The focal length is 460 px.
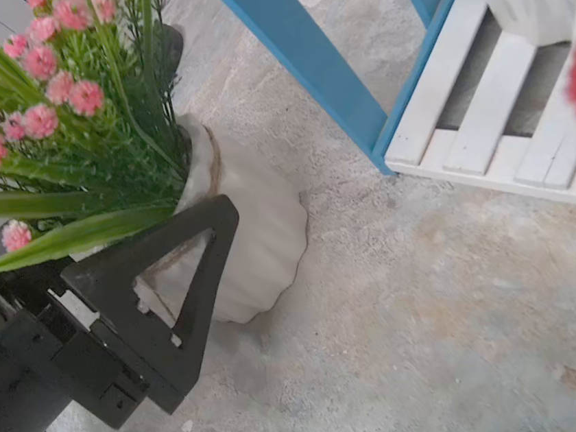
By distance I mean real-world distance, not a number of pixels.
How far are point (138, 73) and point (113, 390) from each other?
0.421 ft

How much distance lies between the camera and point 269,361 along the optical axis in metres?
0.252

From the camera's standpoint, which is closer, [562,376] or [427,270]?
[562,376]

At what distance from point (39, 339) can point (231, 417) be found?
111 mm

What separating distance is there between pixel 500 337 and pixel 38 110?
0.625 ft

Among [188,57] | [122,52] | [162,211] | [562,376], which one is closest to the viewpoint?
[562,376]

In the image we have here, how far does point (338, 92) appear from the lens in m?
0.209

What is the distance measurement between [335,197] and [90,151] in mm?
133

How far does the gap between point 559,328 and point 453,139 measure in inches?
3.39

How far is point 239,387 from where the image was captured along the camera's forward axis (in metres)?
0.259

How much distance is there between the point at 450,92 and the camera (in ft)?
0.729

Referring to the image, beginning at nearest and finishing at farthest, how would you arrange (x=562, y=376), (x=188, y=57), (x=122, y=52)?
(x=562, y=376), (x=122, y=52), (x=188, y=57)

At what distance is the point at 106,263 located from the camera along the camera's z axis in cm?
19.0

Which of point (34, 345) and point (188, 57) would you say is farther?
point (188, 57)

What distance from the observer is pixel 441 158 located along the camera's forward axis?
0.209m

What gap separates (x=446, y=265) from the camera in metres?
0.204

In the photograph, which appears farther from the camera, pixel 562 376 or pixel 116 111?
pixel 116 111

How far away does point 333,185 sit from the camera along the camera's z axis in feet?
0.897

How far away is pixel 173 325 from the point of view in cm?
22.4

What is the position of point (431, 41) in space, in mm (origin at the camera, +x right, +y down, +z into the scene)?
(74, -82, 235)

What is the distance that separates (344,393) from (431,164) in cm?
10.8

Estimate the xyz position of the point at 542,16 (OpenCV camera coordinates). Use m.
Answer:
(0.100, -0.072, 0.178)

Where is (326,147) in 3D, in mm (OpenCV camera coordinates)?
(25, -39, 290)
